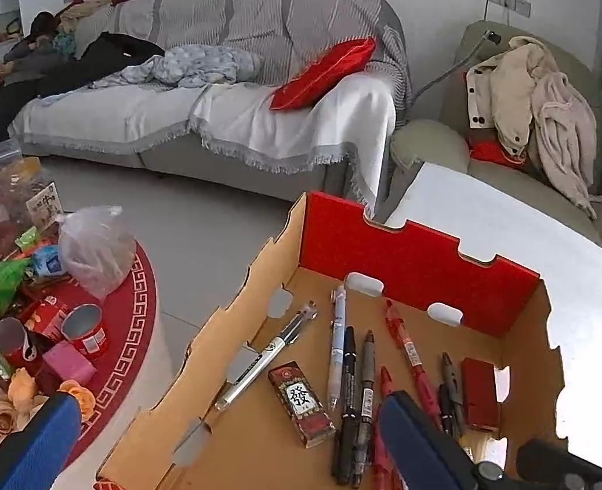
est. distance pixel (252, 198) to pixel (216, 245) (mm)	302
distance pixel (417, 315) to pixel (157, 62) (mm)	1588
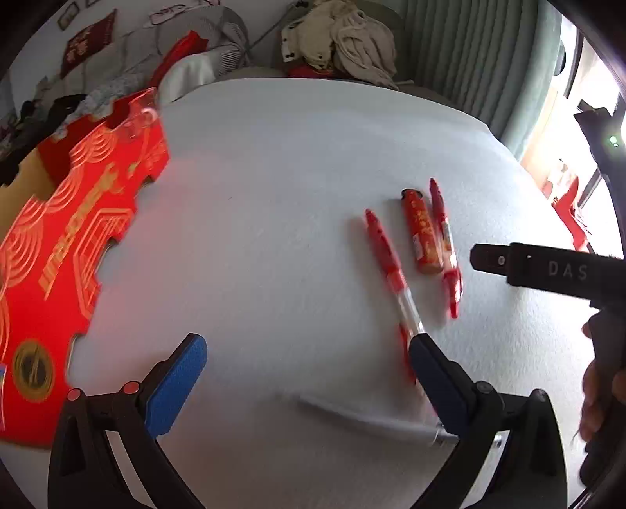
est. distance pixel (295, 262) to pixel (243, 445) (mm)	106
distance pixel (281, 432) to pixel (119, 230) (mm)	180
